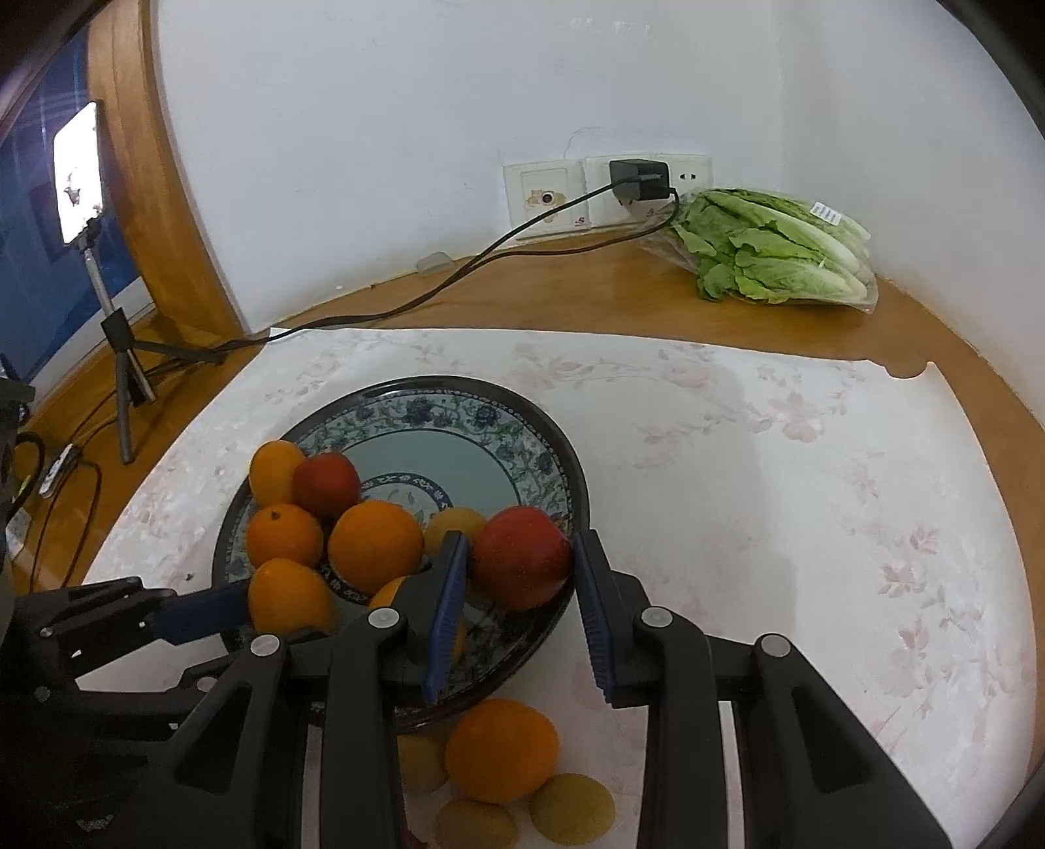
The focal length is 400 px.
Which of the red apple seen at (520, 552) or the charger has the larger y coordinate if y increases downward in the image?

the red apple

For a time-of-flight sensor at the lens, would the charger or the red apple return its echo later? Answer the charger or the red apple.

the charger

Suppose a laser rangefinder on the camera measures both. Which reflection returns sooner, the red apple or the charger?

the red apple

